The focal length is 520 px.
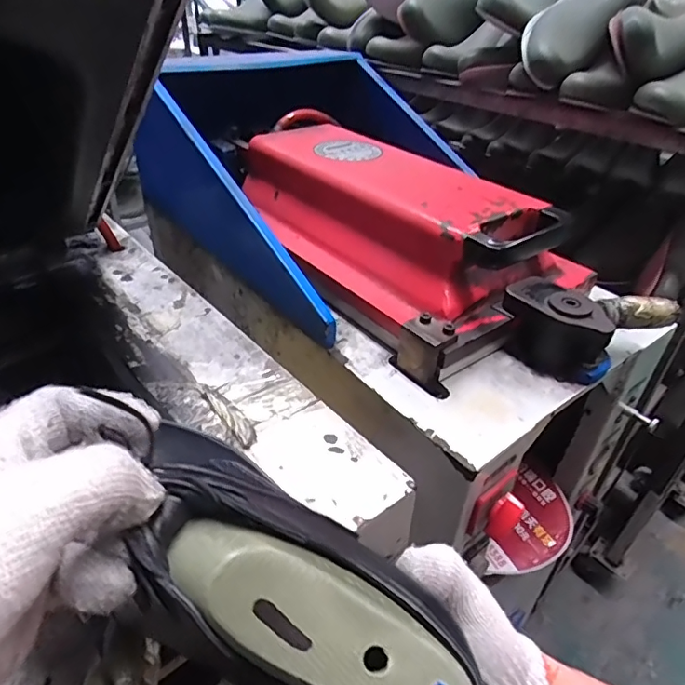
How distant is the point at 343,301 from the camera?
0.621m

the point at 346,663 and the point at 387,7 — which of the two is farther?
the point at 387,7

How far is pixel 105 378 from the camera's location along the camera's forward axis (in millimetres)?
528

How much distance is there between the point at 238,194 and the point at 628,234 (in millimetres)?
810

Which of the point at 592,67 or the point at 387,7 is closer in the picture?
the point at 592,67

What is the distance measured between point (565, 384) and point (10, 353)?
0.583 m

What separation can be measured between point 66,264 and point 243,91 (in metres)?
0.558

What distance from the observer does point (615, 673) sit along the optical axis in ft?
3.855

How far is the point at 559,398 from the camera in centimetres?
52.6

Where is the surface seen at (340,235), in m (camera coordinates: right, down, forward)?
(-0.003, -0.137, 0.658)

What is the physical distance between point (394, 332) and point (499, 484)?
0.186 metres

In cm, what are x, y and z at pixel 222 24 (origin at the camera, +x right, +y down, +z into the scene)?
(-26.9, -71.5, 116.5)

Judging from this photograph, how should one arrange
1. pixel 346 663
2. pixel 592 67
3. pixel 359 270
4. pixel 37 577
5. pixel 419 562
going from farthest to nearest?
1. pixel 592 67
2. pixel 359 270
3. pixel 419 562
4. pixel 346 663
5. pixel 37 577

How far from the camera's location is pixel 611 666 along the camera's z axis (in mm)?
1181

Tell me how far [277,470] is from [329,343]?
0.577 feet

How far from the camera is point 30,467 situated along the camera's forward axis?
172mm

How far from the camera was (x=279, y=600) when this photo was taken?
0.641 ft

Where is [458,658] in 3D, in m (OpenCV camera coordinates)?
(0.047, 0.128, 0.211)

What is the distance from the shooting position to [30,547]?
0.156 metres

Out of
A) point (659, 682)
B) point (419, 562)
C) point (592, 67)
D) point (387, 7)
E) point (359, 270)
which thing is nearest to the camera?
point (419, 562)

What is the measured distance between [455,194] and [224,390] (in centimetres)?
34.3

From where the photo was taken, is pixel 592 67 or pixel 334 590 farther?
pixel 592 67

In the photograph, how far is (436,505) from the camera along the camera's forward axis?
1.748 feet
